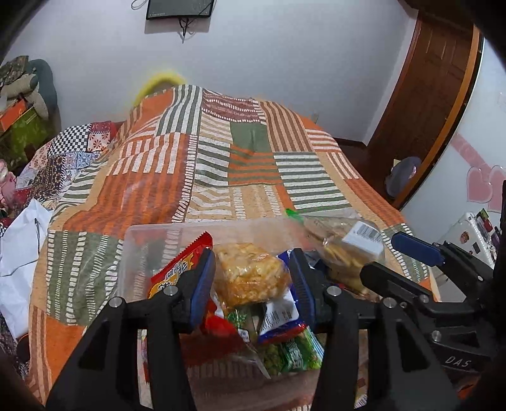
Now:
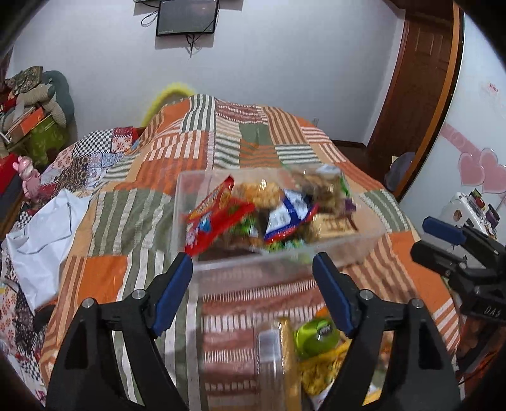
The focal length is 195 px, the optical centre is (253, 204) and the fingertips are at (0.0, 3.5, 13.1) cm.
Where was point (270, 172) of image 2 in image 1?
[273, 222]
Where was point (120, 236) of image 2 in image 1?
[71, 302]
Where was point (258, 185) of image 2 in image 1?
[253, 271]
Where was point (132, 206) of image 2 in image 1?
[82, 259]
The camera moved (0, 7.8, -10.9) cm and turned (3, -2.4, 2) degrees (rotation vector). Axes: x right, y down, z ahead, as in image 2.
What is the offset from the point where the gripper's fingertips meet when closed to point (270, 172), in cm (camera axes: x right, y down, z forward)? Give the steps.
Match in image 1: (273, 222)
Lens distortion: small
Without the rotation = (273, 222) rotated by (-3, 2.4, -2) degrees = (282, 232)
Disparity in y = 232 − 172 = 60 px
Pixels from centre = 232 − 204 = 28 px
Depth = (focal length × move down − pixels from centre × move ahead) / disparity = (195 × 7.8 − 28 × (-10.9)) / 60 = (1521 − (-305.2)) / 60 = 1826.2 / 60 = 30.4 cm
Right of the camera = (x − centre x) × depth / focal length = (270 − 253) × 30.4 / 195 = 2.7 cm
Down from the camera = (y − centre y) × depth / focal length = (172 − 204) × 30.4 / 195 = -5.0 cm
From the fingertips = (right, down, depth) − fingertips = (2.7, -5.0, 30.4) − (0.0, 3.5, 13.1) = (2.7, -8.5, 17.3) cm
Between the fingers? no
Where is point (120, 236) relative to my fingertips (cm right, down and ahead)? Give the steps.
Match in image 1: (71, 302)
Lens distortion: too large to triangulate
Depth by eye ≈ 23.3 cm
Right of the camera ≈ -19.6 cm
Down from the camera ≈ 4.8 cm
From the fingertips = (right, down, depth) − fingertips = (-19.6, 4.8, 23.3) − (0.0, 3.5, 13.1) = (-19.6, 1.3, 10.2) cm
Between the fingers? no
